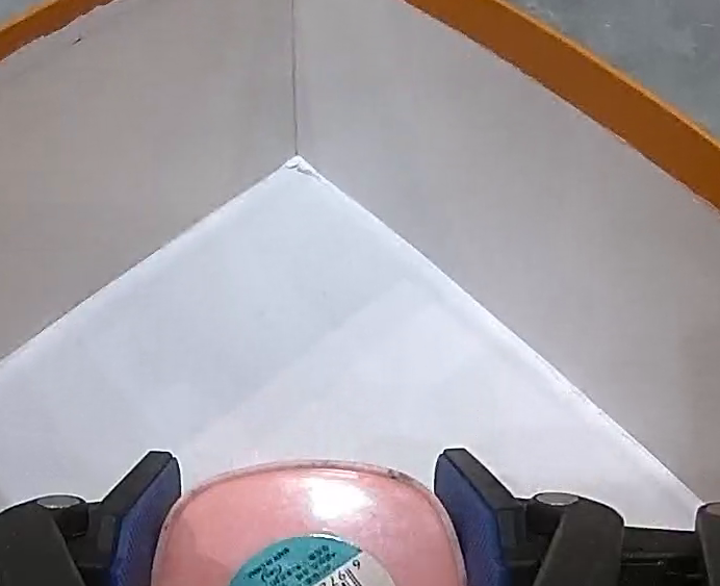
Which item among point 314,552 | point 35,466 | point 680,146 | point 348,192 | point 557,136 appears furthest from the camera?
point 348,192

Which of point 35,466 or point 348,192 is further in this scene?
point 348,192

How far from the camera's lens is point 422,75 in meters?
0.212

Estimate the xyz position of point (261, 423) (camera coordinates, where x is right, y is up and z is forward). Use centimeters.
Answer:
(-3.0, -4.0, 23.6)

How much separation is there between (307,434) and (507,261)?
0.265 ft

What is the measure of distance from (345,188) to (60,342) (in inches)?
4.54

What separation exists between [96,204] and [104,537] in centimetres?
14.0

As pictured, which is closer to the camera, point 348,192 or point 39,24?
point 39,24

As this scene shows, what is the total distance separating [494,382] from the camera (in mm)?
248

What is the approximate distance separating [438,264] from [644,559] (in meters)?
0.180

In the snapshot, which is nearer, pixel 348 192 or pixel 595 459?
pixel 595 459

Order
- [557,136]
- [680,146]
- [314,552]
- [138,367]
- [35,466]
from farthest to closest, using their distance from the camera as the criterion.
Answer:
[138,367] > [35,466] > [557,136] > [680,146] > [314,552]

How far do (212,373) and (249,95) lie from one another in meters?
0.090

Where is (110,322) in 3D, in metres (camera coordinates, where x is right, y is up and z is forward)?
(-0.083, -0.010, 0.249)

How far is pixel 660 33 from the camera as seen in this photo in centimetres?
102.6

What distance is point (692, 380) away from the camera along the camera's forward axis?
201 millimetres

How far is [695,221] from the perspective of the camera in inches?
6.66

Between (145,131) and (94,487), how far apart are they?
0.354ft

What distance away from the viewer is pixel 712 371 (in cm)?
19.3

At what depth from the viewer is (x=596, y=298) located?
0.701 ft

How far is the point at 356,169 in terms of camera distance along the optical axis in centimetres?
26.9

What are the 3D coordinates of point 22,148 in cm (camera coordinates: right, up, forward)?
(-8.8, 3.8, 18.7)

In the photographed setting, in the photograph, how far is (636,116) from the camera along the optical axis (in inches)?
6.51
